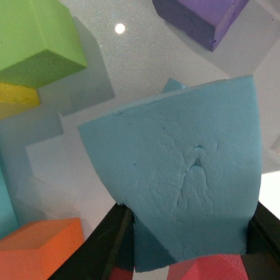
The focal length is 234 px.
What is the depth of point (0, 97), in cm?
19.2
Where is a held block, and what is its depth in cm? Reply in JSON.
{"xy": [185, 168], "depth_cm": 8.1}
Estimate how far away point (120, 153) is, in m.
0.081
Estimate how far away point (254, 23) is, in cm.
20.1
